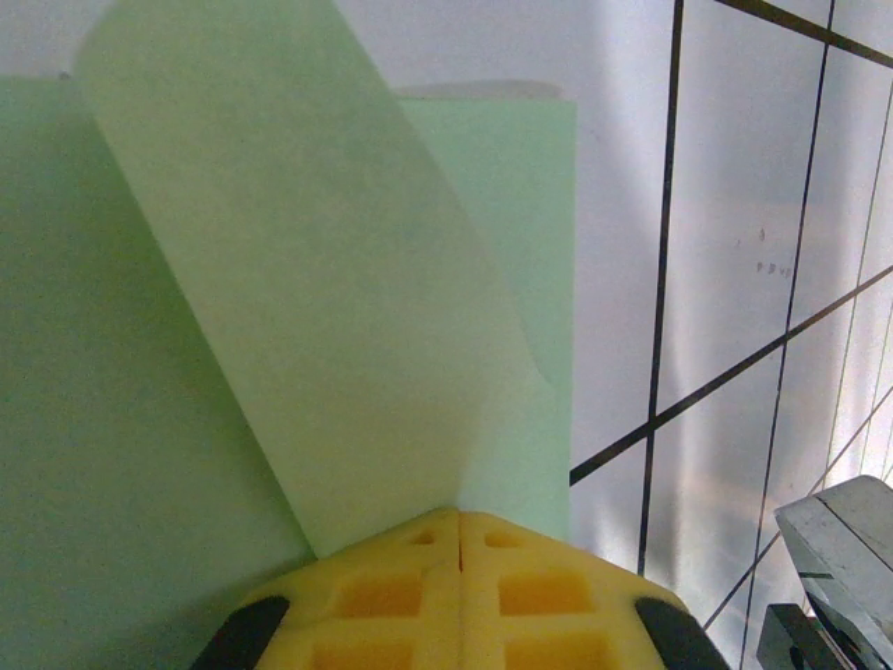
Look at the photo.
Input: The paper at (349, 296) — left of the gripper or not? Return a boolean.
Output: true
